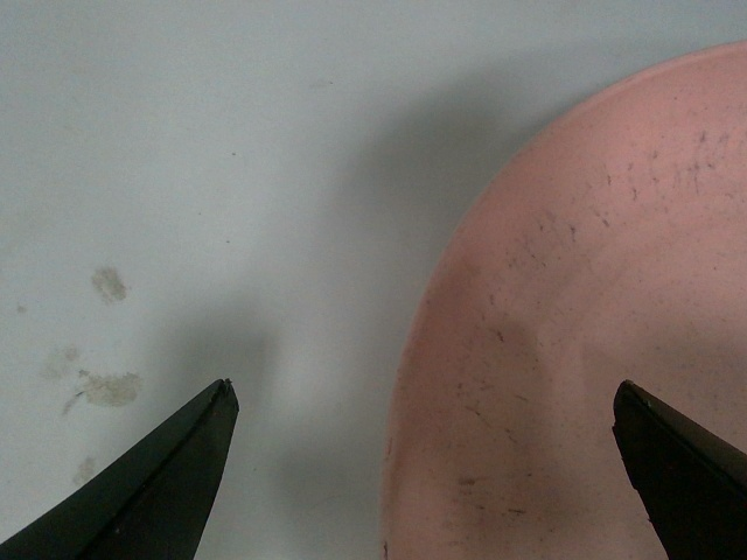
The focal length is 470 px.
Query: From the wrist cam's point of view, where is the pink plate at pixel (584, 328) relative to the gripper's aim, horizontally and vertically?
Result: 45 mm right / 1 mm up
